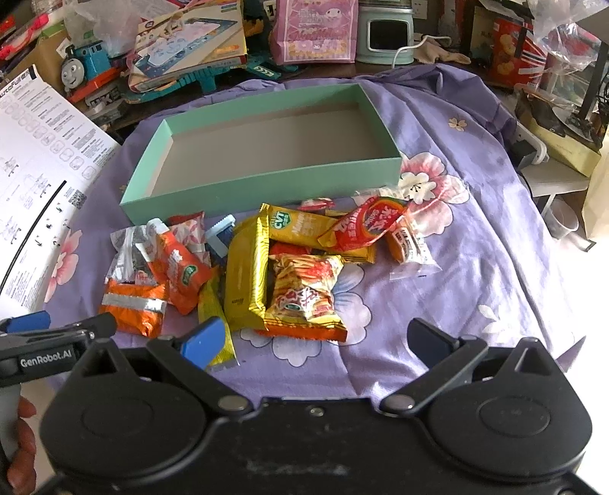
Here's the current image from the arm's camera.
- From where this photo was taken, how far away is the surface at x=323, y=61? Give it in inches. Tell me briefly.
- The surface at x=323, y=61 appears at a camera distance of 24.2in.
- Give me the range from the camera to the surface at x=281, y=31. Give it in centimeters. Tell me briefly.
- The depth of the surface at x=281, y=31 is 50.8cm.
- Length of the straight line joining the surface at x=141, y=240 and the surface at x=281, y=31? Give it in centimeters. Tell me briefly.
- The direct distance between the surface at x=141, y=240 and the surface at x=281, y=31 works out to 55.0cm.
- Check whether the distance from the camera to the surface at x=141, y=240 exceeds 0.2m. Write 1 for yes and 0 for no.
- 1
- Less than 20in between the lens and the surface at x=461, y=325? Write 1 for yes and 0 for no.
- 1
